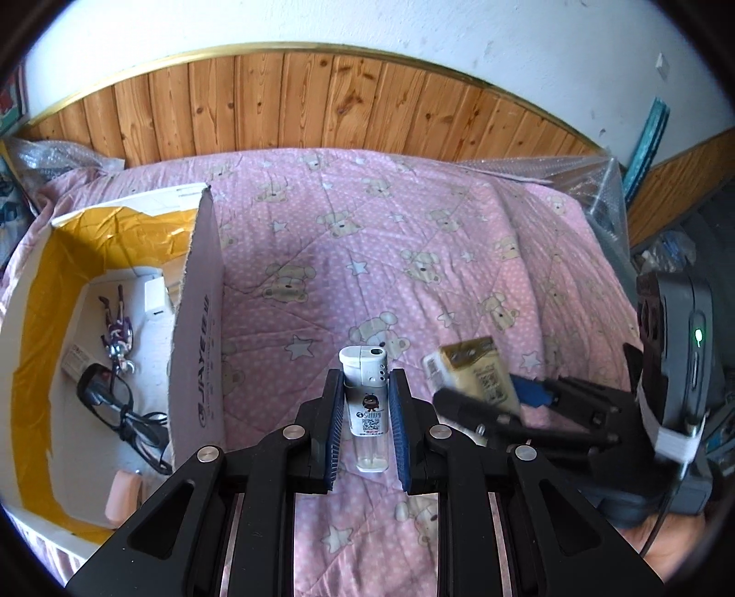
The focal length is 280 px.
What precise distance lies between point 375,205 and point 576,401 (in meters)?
0.394

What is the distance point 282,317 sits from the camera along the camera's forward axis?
293 mm

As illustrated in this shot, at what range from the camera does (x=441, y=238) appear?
1.382 feet

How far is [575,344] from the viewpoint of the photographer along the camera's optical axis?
0.349 m

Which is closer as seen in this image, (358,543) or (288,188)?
(358,543)

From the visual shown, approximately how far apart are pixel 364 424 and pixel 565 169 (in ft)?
2.961

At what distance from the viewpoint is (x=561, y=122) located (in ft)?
1.658

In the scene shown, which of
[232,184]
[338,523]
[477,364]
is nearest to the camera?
[477,364]

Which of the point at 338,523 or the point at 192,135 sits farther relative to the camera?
the point at 192,135

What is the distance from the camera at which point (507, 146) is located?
577mm

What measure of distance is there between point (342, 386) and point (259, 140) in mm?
564

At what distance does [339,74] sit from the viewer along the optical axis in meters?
0.401

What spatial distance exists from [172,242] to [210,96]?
35.3 centimetres

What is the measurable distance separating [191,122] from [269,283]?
1.383 ft

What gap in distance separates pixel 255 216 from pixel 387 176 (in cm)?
26.6

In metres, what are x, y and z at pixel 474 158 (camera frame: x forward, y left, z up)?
(0.604, -0.279, 0.365)

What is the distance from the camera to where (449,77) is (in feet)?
1.385

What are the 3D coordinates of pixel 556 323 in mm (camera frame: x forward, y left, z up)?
(366, -299, -30)

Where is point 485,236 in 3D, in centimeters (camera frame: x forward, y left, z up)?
(45.4, -21.4, 11.9)

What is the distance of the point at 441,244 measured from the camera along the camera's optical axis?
407 mm

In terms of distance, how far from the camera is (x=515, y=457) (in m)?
0.062

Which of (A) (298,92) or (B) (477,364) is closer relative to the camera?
(B) (477,364)

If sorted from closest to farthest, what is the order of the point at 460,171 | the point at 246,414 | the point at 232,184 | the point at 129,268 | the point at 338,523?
the point at 338,523
the point at 246,414
the point at 129,268
the point at 232,184
the point at 460,171
